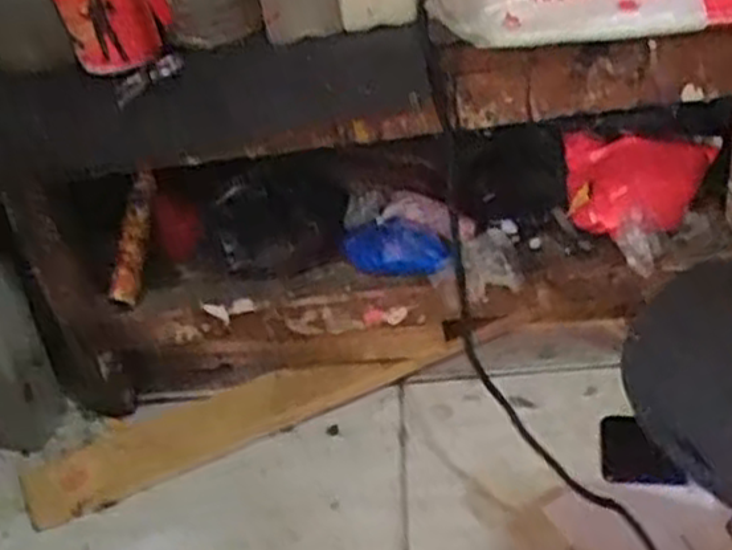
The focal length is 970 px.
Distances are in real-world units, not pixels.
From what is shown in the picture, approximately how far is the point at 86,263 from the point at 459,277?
0.31 meters

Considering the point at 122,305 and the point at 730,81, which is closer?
the point at 730,81

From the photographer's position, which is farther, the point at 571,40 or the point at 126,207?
the point at 126,207

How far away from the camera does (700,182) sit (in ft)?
2.63

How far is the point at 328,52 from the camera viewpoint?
28.64 inches

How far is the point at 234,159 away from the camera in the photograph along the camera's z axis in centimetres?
76.4

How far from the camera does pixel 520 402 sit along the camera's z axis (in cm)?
86.6

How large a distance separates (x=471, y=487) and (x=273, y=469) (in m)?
0.18

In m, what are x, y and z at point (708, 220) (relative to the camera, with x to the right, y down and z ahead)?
(0.285, -0.045, 0.798)

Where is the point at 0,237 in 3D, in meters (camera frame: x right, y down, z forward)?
(-0.298, -0.030, 0.803)

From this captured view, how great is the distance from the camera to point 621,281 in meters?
0.84

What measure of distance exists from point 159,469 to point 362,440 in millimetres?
180

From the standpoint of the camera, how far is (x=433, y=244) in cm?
82.9

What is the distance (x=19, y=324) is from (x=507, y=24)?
20.33 inches

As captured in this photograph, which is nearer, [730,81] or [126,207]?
[730,81]

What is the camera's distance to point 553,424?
0.85 meters

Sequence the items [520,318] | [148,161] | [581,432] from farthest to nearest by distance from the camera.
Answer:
1. [520,318]
2. [581,432]
3. [148,161]

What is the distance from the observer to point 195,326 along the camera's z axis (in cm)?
86.2

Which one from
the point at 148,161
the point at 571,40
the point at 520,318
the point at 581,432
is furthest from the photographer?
the point at 520,318

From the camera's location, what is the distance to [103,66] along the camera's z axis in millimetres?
733

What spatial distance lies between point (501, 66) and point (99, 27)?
290mm

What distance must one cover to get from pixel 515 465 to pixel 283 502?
0.653ft

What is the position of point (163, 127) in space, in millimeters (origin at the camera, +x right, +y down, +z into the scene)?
(-152, -111, 733)
